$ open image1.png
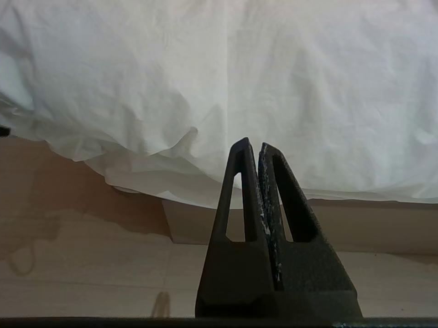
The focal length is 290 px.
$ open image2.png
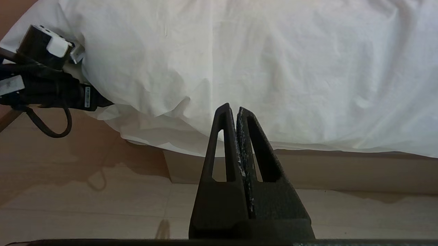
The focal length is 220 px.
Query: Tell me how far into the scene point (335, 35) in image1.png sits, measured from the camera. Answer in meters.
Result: 0.373 meters
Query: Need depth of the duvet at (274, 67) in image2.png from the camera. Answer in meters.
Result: 0.378 meters
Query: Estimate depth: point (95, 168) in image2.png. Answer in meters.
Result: 0.873 meters
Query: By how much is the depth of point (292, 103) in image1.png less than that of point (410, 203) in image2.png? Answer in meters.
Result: 0.382 meters
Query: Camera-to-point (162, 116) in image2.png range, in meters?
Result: 0.430 meters
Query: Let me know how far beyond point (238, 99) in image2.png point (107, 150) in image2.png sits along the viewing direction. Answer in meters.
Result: 0.537 meters
